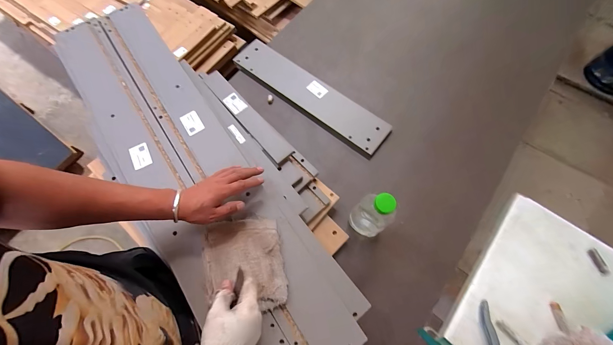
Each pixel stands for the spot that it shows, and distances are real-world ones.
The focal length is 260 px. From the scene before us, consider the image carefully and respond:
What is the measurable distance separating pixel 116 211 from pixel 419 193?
0.651 m

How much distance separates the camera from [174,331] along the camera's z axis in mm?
413

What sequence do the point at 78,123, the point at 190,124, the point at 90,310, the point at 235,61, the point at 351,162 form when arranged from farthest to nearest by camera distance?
the point at 78,123, the point at 235,61, the point at 351,162, the point at 190,124, the point at 90,310

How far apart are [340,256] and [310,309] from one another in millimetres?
204

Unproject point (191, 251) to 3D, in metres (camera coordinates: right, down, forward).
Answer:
(-0.231, 0.159, 0.521)

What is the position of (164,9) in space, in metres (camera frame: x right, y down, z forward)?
(-0.740, -0.851, 1.358)

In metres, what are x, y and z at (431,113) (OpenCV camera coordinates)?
(0.422, -0.200, 0.876)

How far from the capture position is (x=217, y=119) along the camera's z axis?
65.5 cm

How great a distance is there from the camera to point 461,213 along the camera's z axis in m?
0.655

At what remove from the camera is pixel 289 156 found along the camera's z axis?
649mm

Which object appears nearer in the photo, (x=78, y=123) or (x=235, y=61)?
(x=235, y=61)

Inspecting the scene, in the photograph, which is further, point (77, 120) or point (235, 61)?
point (77, 120)

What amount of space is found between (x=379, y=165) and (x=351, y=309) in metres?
0.378

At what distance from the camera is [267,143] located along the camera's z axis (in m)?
0.650

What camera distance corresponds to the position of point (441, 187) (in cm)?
66.3

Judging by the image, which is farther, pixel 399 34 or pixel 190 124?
pixel 399 34

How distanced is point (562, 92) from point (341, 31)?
1.403m

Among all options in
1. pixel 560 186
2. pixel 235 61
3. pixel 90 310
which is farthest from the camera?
pixel 560 186

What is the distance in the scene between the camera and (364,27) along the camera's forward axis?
42.52 inches

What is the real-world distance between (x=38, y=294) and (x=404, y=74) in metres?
0.933

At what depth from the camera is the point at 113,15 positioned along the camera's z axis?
735 mm

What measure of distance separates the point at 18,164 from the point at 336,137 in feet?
2.091

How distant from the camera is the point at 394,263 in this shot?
654 millimetres
